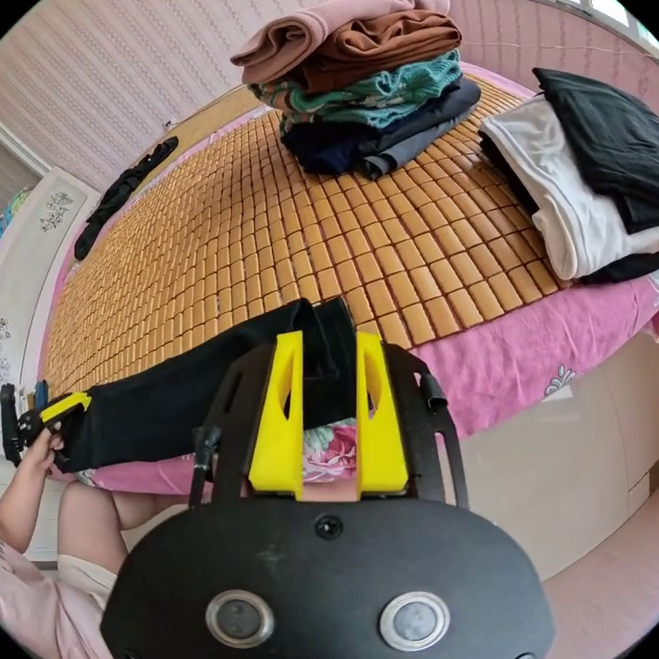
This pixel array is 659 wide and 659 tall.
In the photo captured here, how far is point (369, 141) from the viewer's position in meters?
0.353

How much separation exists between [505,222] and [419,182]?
151 mm

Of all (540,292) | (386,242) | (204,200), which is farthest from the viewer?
(204,200)

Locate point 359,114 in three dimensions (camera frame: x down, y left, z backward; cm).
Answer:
(-35.3, -5.0, -31.2)

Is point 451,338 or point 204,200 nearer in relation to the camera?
point 451,338

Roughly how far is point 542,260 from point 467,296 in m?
0.126

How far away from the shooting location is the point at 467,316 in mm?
255

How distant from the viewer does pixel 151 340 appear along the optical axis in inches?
16.58

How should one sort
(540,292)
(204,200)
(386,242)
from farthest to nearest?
(204,200), (386,242), (540,292)

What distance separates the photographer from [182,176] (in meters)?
0.694

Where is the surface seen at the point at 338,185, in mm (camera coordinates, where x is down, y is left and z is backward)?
(-254, -16, -391)

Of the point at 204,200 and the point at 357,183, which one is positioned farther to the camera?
the point at 204,200

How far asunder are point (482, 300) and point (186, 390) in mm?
420

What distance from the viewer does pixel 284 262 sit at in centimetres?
36.4

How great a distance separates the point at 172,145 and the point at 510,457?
208.6 centimetres

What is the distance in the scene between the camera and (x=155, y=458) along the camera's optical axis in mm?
329

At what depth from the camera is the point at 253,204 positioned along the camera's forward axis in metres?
0.464

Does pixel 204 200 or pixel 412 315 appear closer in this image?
pixel 412 315

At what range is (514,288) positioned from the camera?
9.61 inches

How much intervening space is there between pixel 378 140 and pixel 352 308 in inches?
12.31

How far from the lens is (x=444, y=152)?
1.147 ft

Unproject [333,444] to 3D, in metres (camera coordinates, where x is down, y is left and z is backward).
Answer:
(0.133, -0.005, -0.266)

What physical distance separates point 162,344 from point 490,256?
1.822 ft
